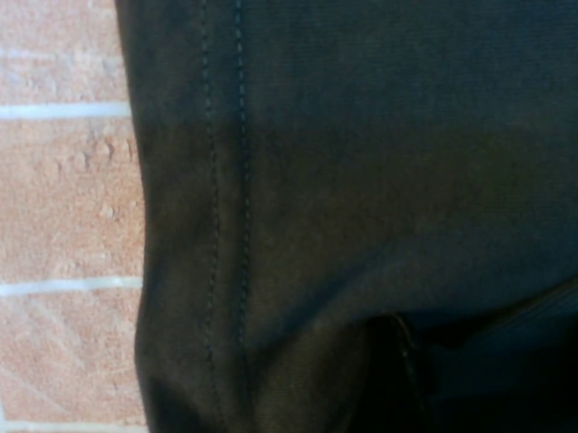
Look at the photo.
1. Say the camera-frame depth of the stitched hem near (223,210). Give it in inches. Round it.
Estimated at 4 in.
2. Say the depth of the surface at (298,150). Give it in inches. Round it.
Estimated at 4 in.
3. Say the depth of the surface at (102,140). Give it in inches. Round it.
Estimated at 4 in.
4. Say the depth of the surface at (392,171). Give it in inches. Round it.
Estimated at 4 in.
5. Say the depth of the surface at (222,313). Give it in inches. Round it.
Estimated at 5 in.
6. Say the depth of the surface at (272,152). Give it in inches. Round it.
Estimated at 4 in.
